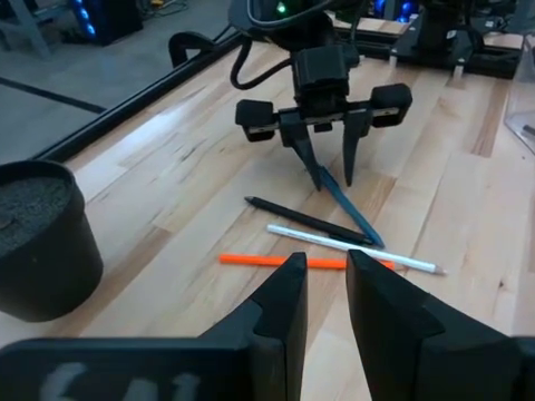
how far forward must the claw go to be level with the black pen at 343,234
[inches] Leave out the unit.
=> 8.9
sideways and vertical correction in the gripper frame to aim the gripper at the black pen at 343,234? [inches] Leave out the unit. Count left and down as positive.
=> -1.6, 3.7
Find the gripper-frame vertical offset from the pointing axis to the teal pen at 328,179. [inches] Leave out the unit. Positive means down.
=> 2.4
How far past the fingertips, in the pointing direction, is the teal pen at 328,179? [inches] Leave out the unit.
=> 11.9
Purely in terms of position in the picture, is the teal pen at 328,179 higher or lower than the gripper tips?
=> higher
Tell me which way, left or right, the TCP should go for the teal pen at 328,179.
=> right
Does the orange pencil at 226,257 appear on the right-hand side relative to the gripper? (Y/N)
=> N
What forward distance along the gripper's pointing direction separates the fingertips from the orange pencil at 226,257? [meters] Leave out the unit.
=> 0.209
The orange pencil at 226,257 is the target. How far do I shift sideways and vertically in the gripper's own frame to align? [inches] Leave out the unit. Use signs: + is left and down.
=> 2.8, 4.3
